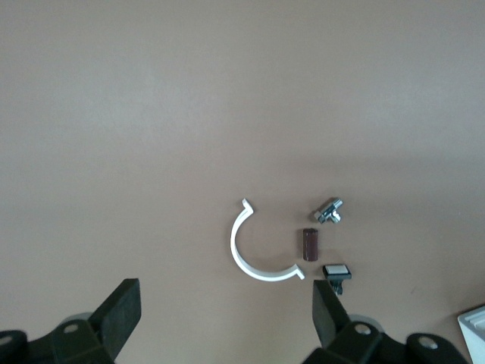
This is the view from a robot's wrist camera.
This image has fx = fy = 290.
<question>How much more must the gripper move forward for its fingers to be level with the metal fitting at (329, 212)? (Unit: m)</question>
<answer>Around 0.408 metres to go.</answer>
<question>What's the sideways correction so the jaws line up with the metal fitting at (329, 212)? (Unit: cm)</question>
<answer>Approximately 17.4 centimetres to the right.</answer>
